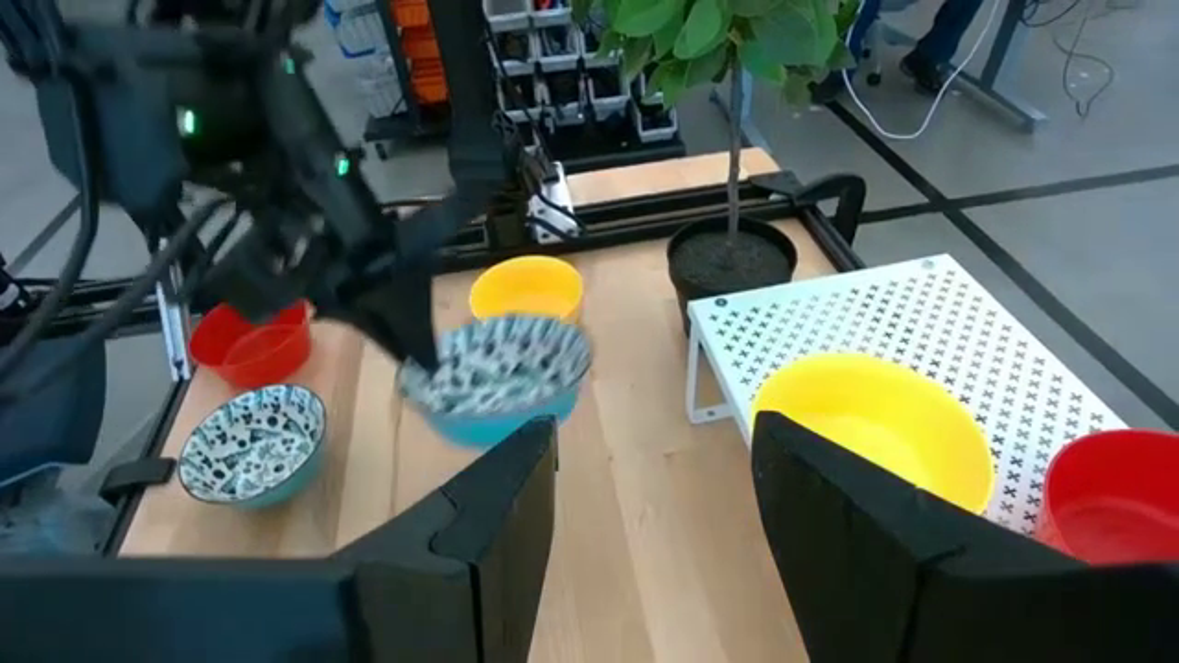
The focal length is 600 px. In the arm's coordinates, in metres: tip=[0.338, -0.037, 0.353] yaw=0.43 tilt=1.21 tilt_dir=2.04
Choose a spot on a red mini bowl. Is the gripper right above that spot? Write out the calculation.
Red mini bowl: pixel (1111, 488)
Where the gripper would land: below the picture
Error right in the picture ≈ 0.243 m
Error up in the picture ≈ 0.112 m
Picture right, in the arm's axes = (cos(yaw), sin(yaw)) = (cos(0.43), sin(0.43)) = (0.909, 0.417)
Picture up, in the arm's axes = (-sin(yaw), cos(yaw)) = (-0.417, 0.909)
Move = error right × picture right + error up × picture up = 0.243 × (0.909, 0.417) + 0.112 × (-0.417, 0.909) = (0.174, 0.203) m
Goal = tip + move = (0.338, -0.037) + (0.174, 0.203) = (0.512, 0.166) m
Length of the move = √(0.174² + 0.203²) = 0.267 m
Lined up (within 0.02 m)? 0.267 ≥ 0.02, so no
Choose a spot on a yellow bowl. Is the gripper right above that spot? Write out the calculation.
Yellow bowl: pixel (881, 411)
Where the gripper would land: below the picture
Error right in the picture ≈ 0.142 m
Error up in the picture ≈ 0.167 m
Picture right, in the arm's axes = (cos(yaw), sin(yaw)) = (cos(0.43), sin(0.43)) = (0.909, 0.417)
Picture up, in the arm's axes = (-sin(yaw), cos(yaw)) = (-0.417, 0.909)
Move = error right × picture right + error up × picture up = 0.142 × (0.909, 0.417) + 0.167 × (-0.417, 0.909) = (0.059, 0.211) m
Goal = tip + move = (0.338, -0.037) + (0.059, 0.211) = (0.397, 0.174) m
Length of the move = √(0.059² + 0.211²) = 0.219 m
Lined up (within 0.02 m)? 0.219 ≥ 0.02, so no
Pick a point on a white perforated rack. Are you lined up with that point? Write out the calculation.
White perforated rack: pixel (910, 314)
Where the gripper would land: below the picture
Error right in the picture ≈ 0.200 m
Error up in the picture ≈ 0.268 m
Picture right, in the arm's axes = (cos(yaw), sin(yaw)) = (cos(0.43), sin(0.43)) = (0.909, 0.417)
Picture up, in the arm's axes = (-sin(yaw), cos(yaw)) = (-0.417, 0.909)
Move = error right × picture right + error up × picture up = 0.200 × (0.909, 0.417) + 0.268 × (-0.417, 0.909) = (0.070, 0.327) m
Goal = tip + move = (0.338, -0.037) + (0.070, 0.327) = (0.408, 0.290) m
Length of the move = √(0.070² + 0.327²) = 0.334 m
Lined up (within 0.02 m)? 0.334 ≥ 0.02, so no
